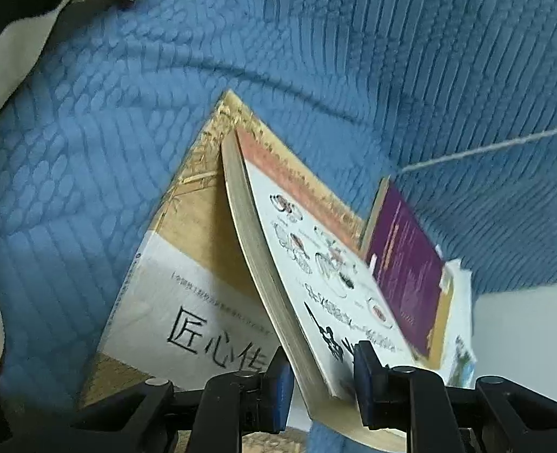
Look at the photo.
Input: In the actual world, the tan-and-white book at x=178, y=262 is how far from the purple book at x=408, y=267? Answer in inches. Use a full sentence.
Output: The 3D distance between the tan-and-white book at x=178, y=262 and the purple book at x=408, y=267 comes to 12.1 inches.
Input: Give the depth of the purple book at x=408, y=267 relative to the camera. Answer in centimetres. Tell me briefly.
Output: The purple book at x=408, y=267 sits 46.4 centimetres from the camera.
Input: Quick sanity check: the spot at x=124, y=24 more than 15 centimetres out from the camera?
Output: yes
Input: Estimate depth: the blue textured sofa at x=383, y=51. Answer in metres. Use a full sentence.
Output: In this image, the depth of the blue textured sofa at x=383, y=51 is roughly 0.376 metres.
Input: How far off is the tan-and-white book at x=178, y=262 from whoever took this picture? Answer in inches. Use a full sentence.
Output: The z-distance from the camera to the tan-and-white book at x=178, y=262 is 9.7 inches.
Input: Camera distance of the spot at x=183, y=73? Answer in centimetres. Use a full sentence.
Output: The camera sees the spot at x=183, y=73 at a depth of 26.9 centimetres.
